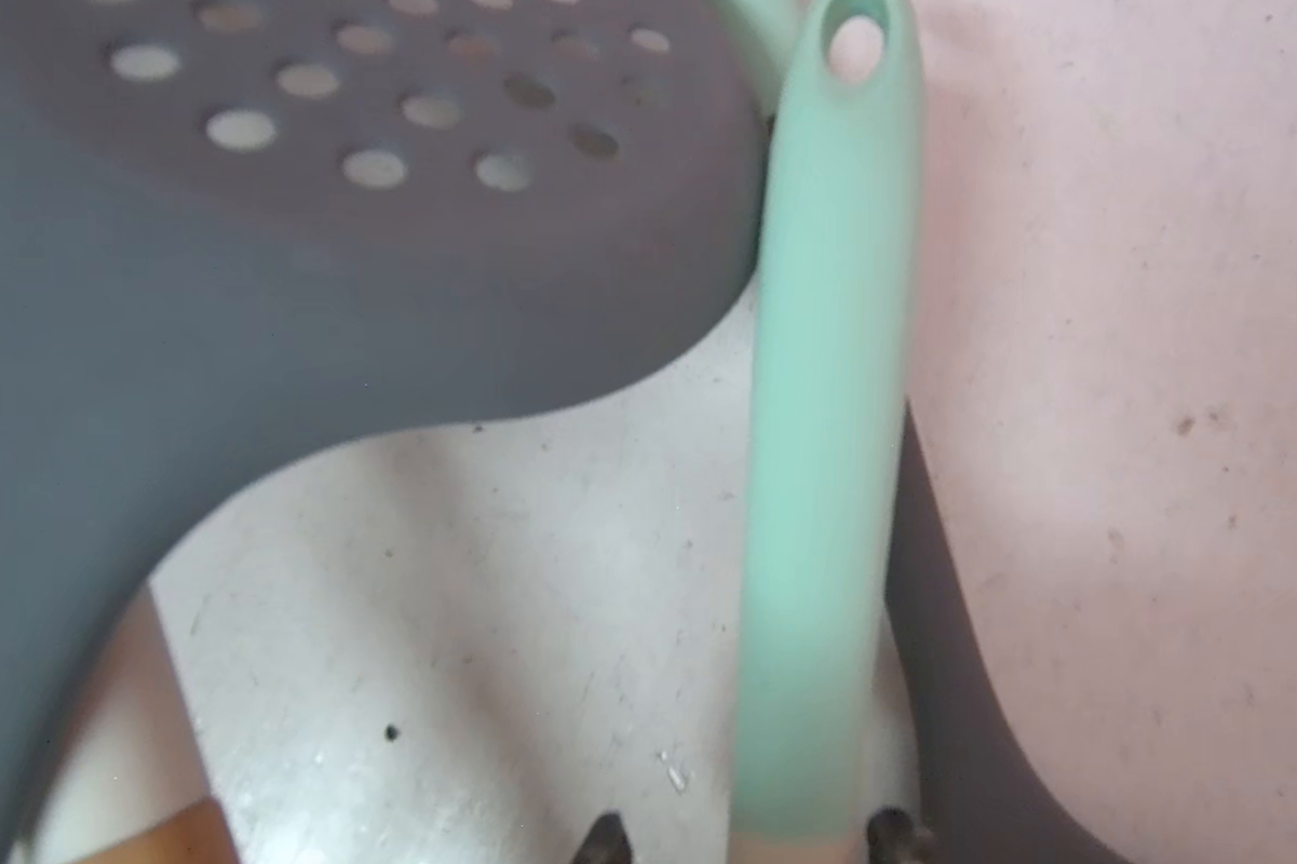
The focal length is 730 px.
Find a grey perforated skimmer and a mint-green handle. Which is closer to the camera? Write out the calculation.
Grey perforated skimmer: pixel (336, 121), depth ≈ 8.5 cm
Mint-green handle: pixel (847, 143), depth ≈ 10.5 cm
Depths: 8.5 < 10.5
Closer to the camera: grey perforated skimmer
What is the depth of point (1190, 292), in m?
0.137
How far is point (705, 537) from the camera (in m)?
0.133
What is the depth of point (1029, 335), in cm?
13.7
